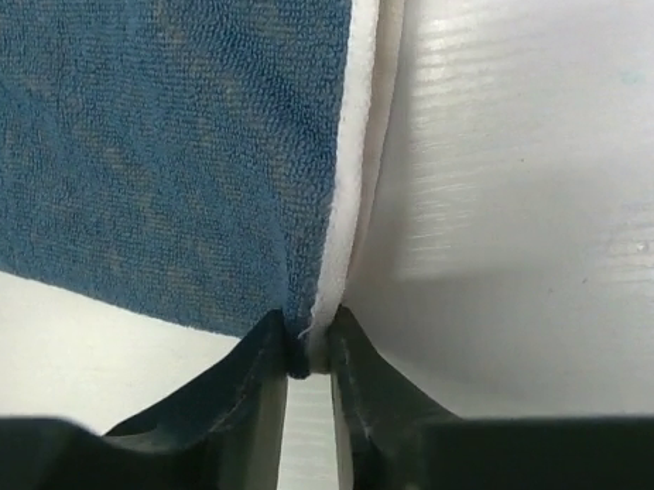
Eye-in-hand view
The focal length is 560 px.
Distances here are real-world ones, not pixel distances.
The vector from point (177, 305) to point (346, 311) has a length of 6 cm.
As far as I can tell, point (177, 305) is 17 cm from the camera.
In camera coordinates, point (346, 311) has a depth of 14 cm.
Measured in 3D, the distance from point (421, 178) to point (342, 36) is 4 cm.
The depth of point (54, 92) is 16 cm.
In the real scene, point (336, 47) and point (54, 92) are separated by 9 cm, point to point.
Point (421, 178) sits 13 cm from the camera.
As far as I can tell, point (342, 36) is 12 cm from the camera.
